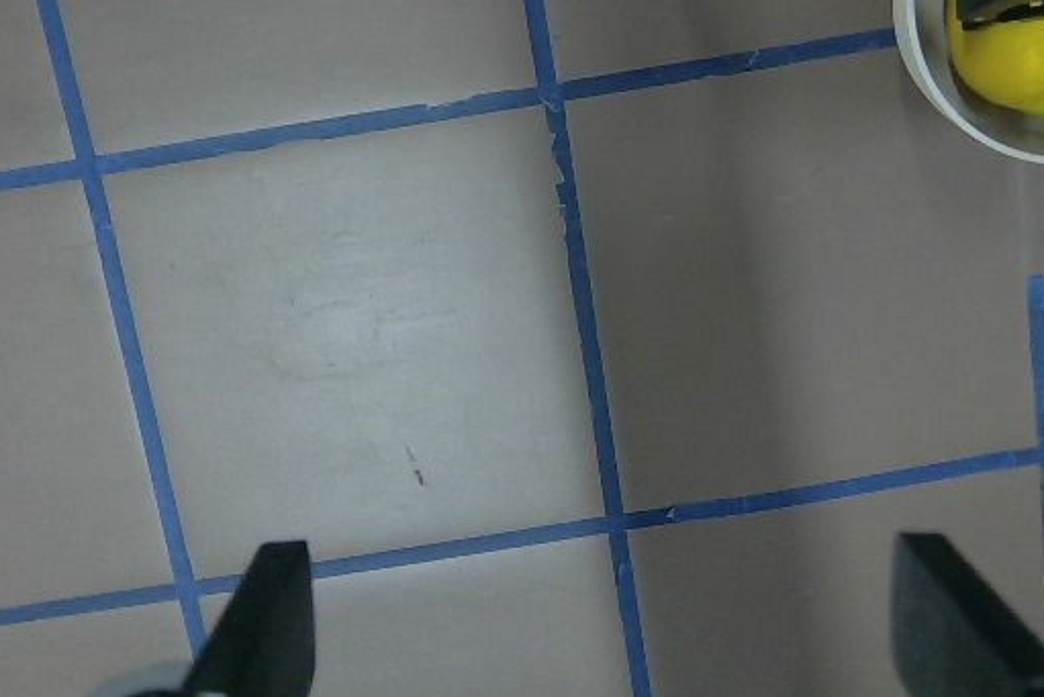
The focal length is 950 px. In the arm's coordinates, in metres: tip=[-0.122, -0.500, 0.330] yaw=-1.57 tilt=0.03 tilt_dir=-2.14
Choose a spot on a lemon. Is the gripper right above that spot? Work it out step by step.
Lemon: pixel (1028, 68)
Where the gripper would land: (535, 243)
Error right in the picture ≈ 0.225 m
Error up in the picture ≈ 0.085 m
Picture right, in the arm's axes = (cos(yaw), sin(yaw)) = (cos(-1.57), sin(-1.57)) = (0.001, -1.000)
Picture up, in the arm's axes = (-sin(yaw), cos(yaw)) = (1.000, 0.001)
Move = error right * picture right + error up * picture up = 0.225 * (0.001, -1.000) + 0.085 * (1.000, 0.001) = (0.085, -0.225) m
Target = tip + move = (-0.122, -0.500) + (0.085, -0.225) = (-0.037, -0.725) m
Distance to move = sqrt(0.085^2 + (-0.225)^2) = 0.241 m
Lined up (within 0.02 m)? 0.241 >= 0.02, so no
